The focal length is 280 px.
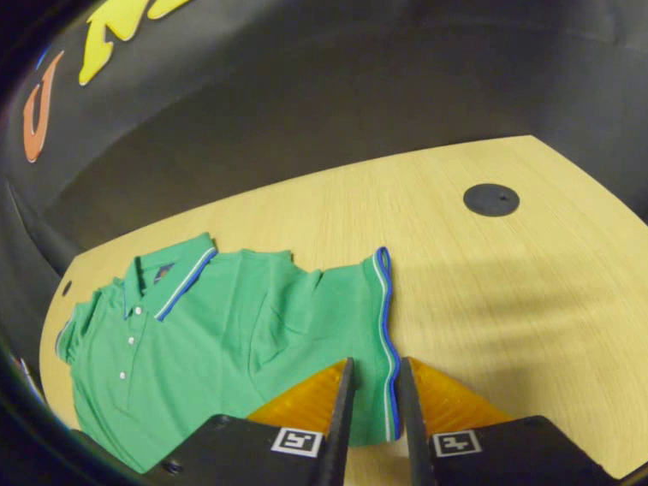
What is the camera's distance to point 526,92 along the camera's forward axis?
206 millimetres

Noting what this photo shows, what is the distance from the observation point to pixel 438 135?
29.1 centimetres

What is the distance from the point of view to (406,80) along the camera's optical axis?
0.23 meters

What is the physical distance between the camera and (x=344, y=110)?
275mm

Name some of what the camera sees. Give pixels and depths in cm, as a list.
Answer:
- shirt [210, 335]: 19.7 cm

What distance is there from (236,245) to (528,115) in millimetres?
389

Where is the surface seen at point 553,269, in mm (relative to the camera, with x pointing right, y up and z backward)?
(155, -22, -138)

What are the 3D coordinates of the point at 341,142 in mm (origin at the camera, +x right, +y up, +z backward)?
(16, 139, -314)

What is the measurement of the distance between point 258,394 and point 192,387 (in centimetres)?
6.1

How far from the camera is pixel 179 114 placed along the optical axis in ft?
0.90

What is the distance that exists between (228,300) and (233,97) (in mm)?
244

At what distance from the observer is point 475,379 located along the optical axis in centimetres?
11.4

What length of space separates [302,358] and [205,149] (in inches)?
12.16

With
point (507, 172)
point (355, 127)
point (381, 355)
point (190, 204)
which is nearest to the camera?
point (381, 355)

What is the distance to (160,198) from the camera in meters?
0.40

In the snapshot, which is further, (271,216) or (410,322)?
(271,216)

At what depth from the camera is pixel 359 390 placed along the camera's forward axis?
132 millimetres

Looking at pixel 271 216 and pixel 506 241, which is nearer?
pixel 506 241
